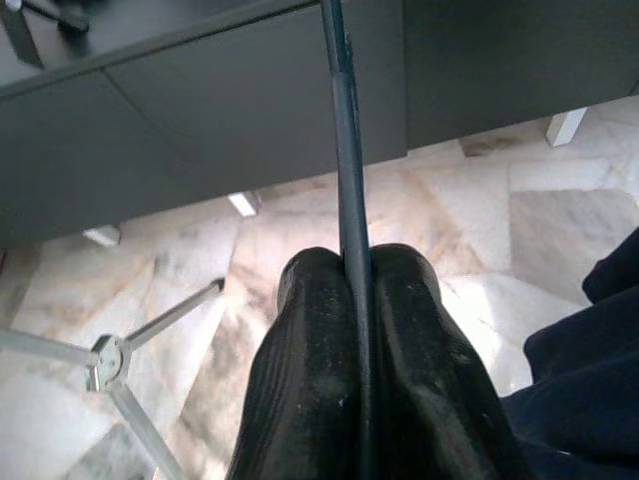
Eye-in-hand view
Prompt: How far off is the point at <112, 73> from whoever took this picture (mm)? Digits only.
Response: 495

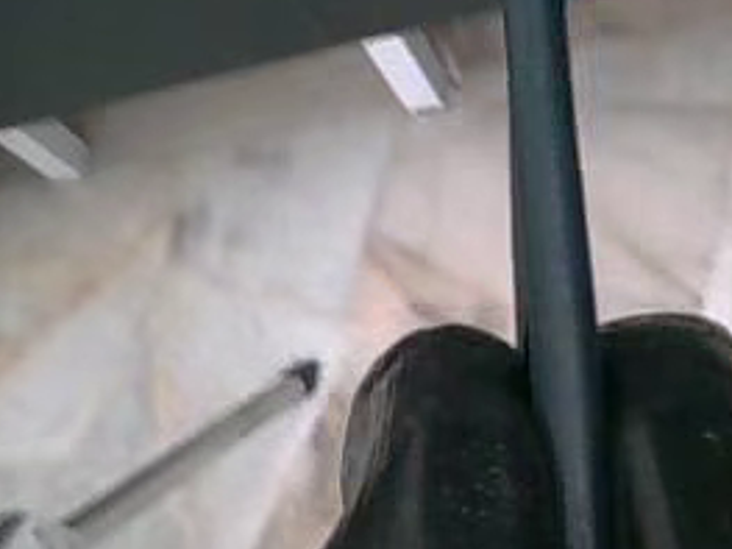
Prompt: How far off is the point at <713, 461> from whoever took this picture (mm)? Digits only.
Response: 68

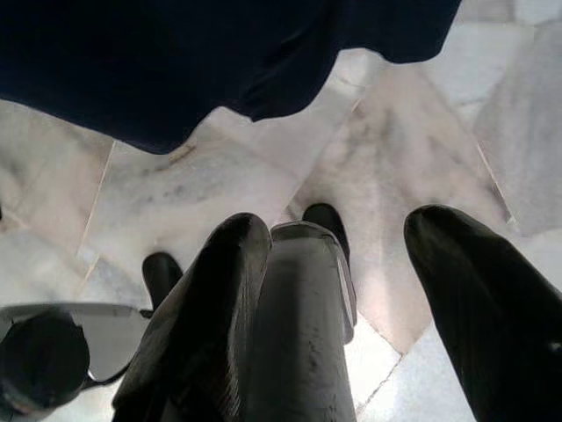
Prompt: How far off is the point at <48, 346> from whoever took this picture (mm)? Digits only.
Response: 315

